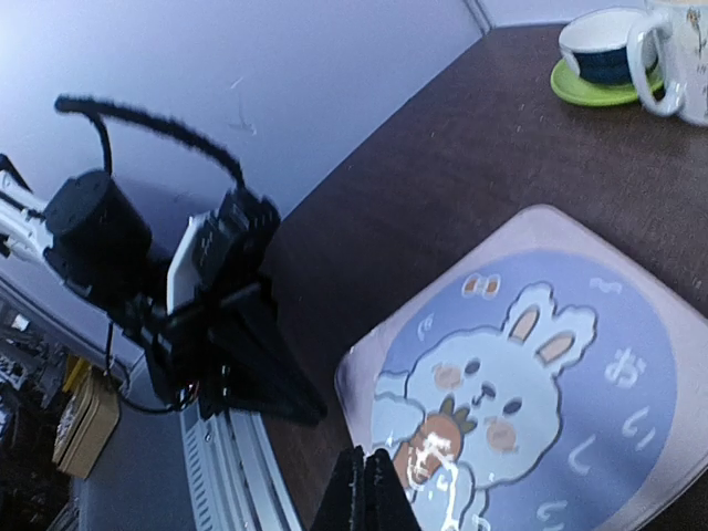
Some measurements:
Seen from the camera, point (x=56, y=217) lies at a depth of 0.182m.
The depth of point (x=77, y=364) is 0.666m.
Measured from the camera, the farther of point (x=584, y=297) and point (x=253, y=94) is point (x=253, y=94).
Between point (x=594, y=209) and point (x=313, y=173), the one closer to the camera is point (x=594, y=209).
